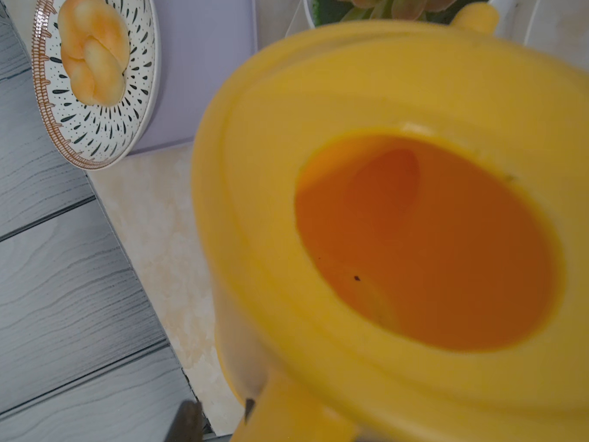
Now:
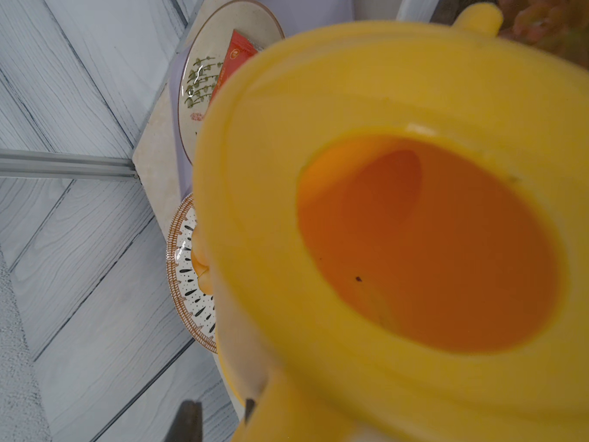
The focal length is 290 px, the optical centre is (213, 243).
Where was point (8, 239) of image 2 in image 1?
out of view
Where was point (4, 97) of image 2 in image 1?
out of view
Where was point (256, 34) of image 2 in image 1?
out of view
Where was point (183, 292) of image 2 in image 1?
[58, 119]
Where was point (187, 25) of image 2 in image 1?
out of view
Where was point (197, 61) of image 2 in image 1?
out of view
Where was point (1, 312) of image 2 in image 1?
out of view
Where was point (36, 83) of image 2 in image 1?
out of view
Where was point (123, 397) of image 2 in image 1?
out of view
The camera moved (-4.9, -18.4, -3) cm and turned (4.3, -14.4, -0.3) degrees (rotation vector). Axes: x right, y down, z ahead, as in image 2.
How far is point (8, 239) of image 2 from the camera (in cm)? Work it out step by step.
Same point in image 1: out of view, so can't triangulate
Depth ≈ 43.2 cm
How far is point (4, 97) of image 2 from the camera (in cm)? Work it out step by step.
Same point in image 1: out of view, so can't triangulate
Depth ≈ 41.2 cm
